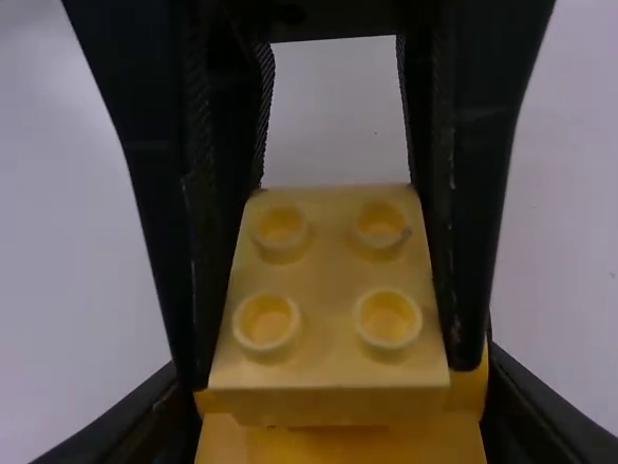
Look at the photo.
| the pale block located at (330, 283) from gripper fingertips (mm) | 33 |
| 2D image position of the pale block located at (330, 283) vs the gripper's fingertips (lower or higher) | higher |
